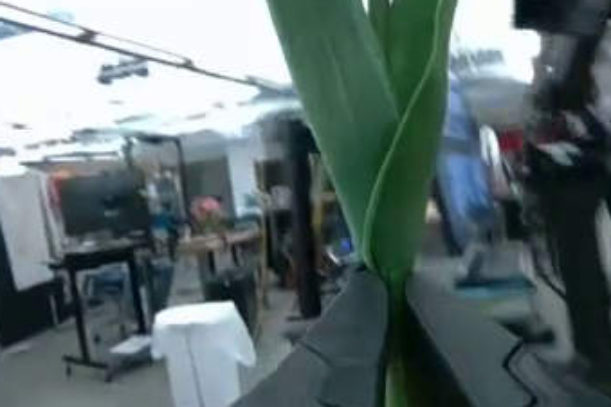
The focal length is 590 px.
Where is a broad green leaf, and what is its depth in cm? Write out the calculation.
Position in the image: (332, 53)
Endpoints: (286, 57), (370, 26)
Apparent size = √((370 − 286)² + (57 − 26)²) = 90 px
True size ≈ 1.6 cm
Depth = focal length × true size ÷ apparent size = 590 × 1.6 ÷ 90 = 10.5 cm
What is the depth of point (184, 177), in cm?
521.8
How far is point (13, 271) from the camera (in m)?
5.109
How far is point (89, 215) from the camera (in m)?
4.159
